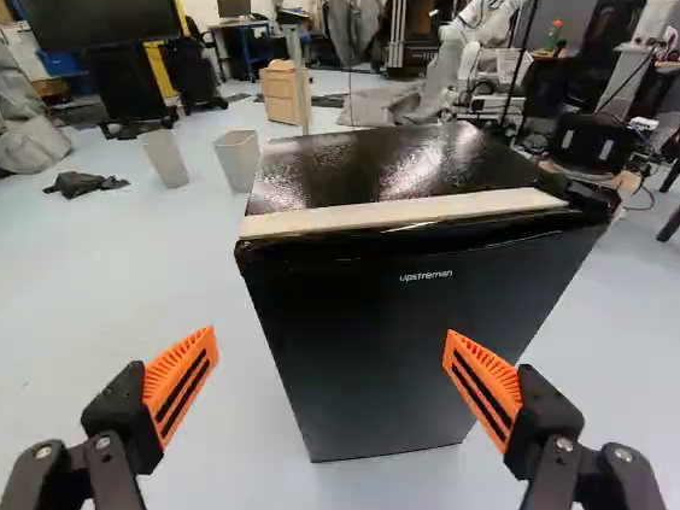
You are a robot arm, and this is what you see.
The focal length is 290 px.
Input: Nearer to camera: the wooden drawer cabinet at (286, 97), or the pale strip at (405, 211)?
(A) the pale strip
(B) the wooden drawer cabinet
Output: (A) the pale strip
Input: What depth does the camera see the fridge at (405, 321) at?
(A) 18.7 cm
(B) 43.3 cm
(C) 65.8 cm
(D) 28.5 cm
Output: (B) 43.3 cm
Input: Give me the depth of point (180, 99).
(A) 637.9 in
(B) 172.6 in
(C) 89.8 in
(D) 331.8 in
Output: (B) 172.6 in
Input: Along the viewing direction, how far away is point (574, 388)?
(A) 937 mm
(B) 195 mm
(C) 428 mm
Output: (A) 937 mm
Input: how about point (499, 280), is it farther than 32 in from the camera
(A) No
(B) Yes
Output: (A) No
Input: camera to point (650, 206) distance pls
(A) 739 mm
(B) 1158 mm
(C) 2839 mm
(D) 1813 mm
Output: (D) 1813 mm
